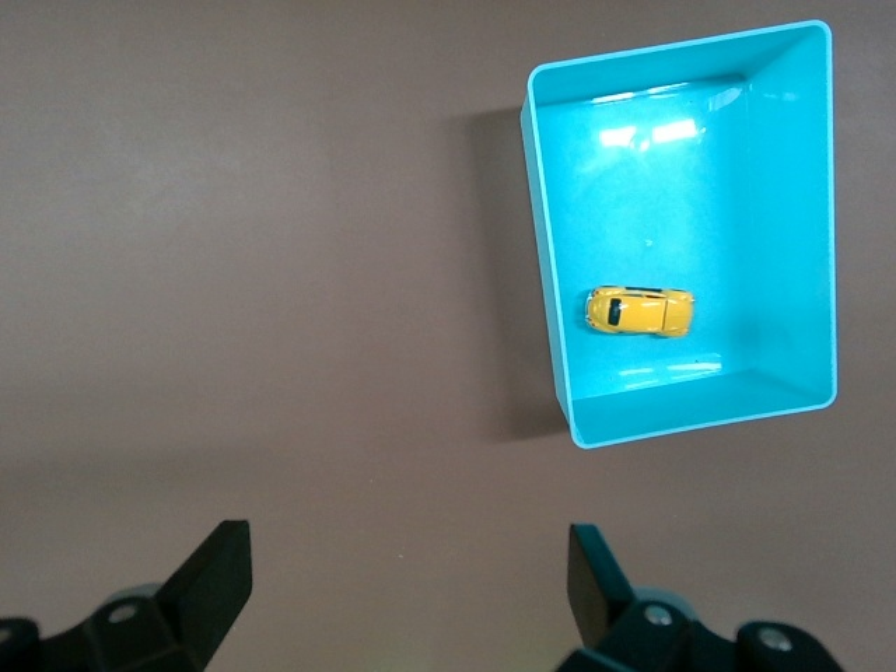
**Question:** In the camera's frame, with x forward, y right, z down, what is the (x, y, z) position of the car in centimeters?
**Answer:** [53.5, 18.7, -2.5]

